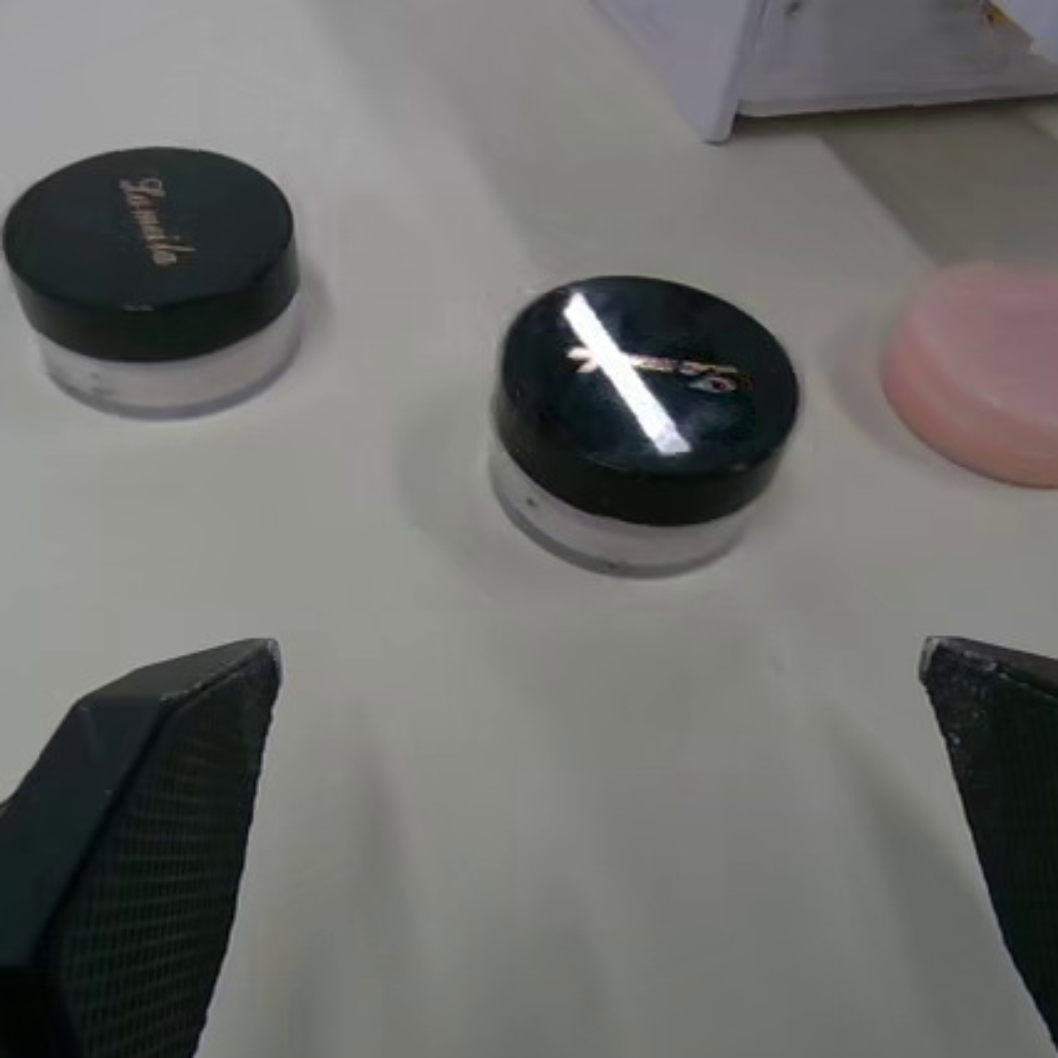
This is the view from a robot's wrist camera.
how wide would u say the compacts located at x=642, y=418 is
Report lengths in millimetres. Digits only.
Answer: 47
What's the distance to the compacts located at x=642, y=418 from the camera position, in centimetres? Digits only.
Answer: 15.9
